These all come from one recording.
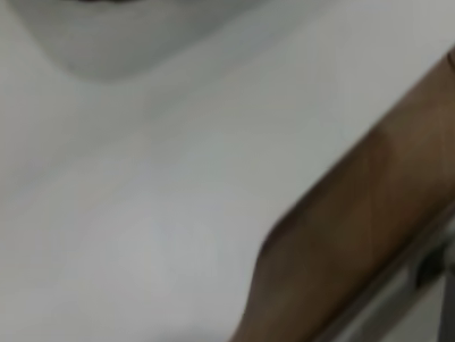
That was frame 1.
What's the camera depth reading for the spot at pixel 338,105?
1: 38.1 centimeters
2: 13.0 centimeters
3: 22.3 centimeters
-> 1
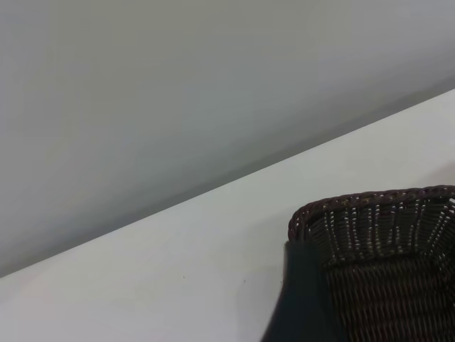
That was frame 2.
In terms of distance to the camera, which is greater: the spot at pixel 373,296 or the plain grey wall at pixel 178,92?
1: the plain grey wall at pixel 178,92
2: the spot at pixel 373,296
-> 1
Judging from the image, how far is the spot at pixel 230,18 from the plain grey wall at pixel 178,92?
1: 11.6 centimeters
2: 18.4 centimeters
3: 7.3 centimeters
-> 1
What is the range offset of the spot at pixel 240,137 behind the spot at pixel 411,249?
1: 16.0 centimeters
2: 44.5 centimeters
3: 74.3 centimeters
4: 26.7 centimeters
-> 1
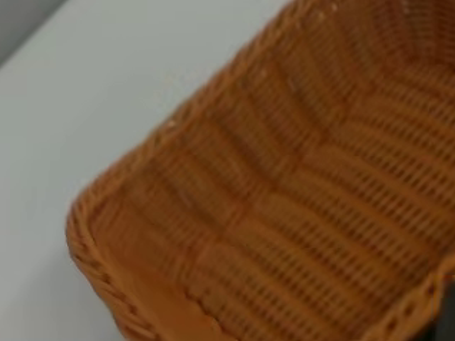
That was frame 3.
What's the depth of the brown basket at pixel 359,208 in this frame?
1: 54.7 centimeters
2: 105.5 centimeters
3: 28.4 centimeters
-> 1
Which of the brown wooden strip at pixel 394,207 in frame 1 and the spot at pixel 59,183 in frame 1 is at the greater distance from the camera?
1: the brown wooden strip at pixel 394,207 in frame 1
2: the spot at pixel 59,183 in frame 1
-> 1
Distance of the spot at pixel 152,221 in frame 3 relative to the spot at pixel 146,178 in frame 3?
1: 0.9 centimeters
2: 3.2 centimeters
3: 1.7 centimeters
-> 2
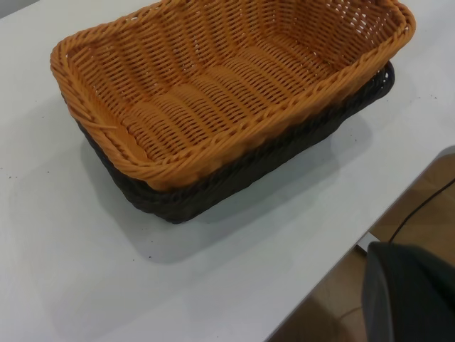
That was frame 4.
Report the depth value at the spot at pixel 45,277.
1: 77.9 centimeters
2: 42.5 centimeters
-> 2
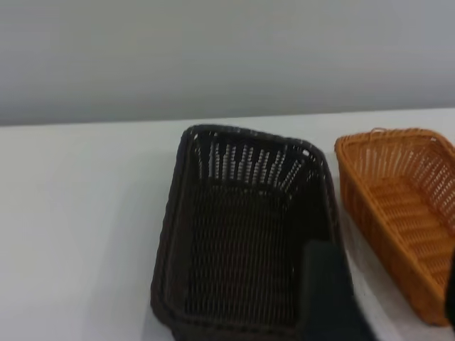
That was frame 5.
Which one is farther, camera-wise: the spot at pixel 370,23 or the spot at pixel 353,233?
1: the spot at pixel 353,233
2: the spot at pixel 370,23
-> 2
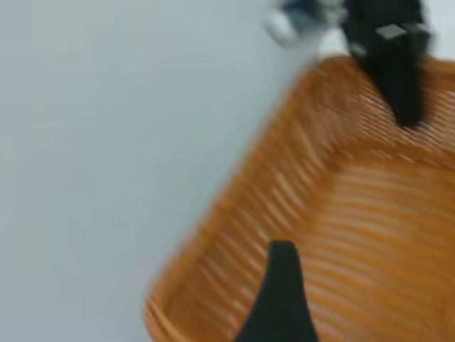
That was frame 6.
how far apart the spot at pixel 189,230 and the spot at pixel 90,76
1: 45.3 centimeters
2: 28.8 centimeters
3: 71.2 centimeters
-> 2
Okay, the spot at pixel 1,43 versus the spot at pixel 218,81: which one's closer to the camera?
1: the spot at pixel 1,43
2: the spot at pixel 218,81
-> 1
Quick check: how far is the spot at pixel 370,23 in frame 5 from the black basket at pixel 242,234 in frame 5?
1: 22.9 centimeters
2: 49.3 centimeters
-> 2
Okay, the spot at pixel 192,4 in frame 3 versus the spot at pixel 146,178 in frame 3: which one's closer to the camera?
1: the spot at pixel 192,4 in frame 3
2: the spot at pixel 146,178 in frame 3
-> 2
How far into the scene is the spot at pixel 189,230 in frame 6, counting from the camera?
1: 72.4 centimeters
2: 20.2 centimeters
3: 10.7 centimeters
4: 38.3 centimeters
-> 1
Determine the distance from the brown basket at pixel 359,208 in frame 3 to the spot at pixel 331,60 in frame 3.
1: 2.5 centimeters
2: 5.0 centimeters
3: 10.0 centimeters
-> 3
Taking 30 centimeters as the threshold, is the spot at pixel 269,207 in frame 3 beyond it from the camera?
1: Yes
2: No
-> 1
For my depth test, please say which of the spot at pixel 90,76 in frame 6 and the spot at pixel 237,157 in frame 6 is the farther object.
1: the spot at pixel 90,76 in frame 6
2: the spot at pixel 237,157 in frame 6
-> 2
